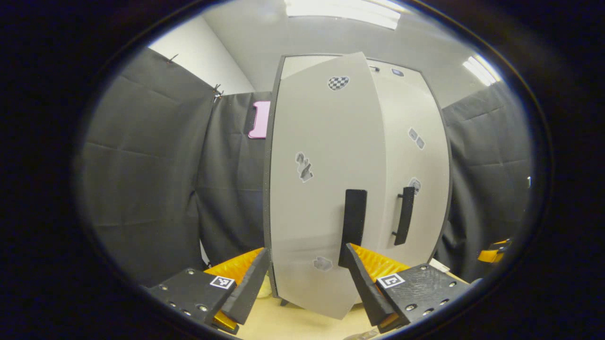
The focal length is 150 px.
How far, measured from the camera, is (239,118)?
3.195 ft

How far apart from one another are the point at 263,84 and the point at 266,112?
2.124 m

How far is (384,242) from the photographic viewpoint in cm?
27.1

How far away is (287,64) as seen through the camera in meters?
0.394

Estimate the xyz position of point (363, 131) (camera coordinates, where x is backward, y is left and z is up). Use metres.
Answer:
(-0.249, -0.109, 0.085)

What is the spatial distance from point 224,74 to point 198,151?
160.5cm

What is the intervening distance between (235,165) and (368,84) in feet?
2.929

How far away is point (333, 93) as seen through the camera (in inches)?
11.32

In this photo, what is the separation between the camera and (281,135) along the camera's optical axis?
0.362 m

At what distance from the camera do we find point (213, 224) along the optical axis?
0.810 metres

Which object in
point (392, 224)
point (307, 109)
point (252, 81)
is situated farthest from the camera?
point (252, 81)

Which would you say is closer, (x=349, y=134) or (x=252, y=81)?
(x=349, y=134)

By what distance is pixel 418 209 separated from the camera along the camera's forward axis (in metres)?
0.278

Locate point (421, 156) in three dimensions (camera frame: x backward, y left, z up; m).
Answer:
(-0.286, -0.290, 0.044)

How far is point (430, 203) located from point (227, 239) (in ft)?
3.514

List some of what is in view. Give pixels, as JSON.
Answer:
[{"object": "black handle", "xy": [353, 222]}]

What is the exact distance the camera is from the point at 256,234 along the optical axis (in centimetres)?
84.3
